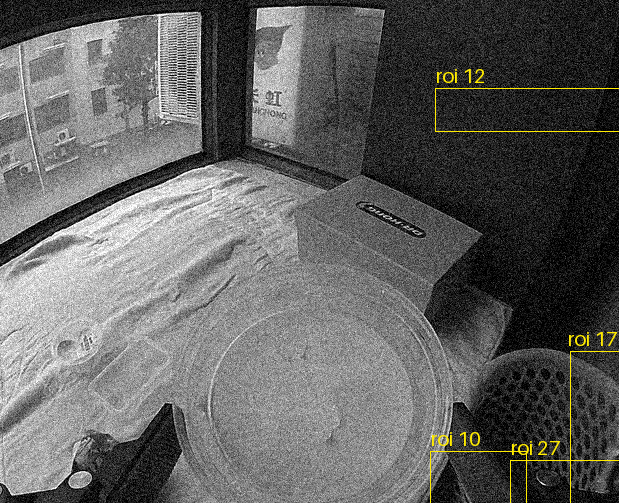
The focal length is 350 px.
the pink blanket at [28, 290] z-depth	424mm
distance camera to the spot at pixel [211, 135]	827mm
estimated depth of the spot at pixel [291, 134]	1053mm
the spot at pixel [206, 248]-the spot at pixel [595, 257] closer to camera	the spot at pixel [206, 248]
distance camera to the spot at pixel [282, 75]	969mm
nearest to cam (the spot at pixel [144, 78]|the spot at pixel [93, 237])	the spot at pixel [93, 237]
